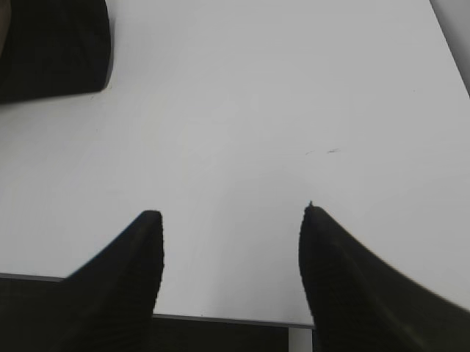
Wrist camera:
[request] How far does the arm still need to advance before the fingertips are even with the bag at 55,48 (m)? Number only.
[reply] 0.301
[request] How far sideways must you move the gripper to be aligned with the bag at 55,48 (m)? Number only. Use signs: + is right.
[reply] -0.180
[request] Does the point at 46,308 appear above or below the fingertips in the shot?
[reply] below
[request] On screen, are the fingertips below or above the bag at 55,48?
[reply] below
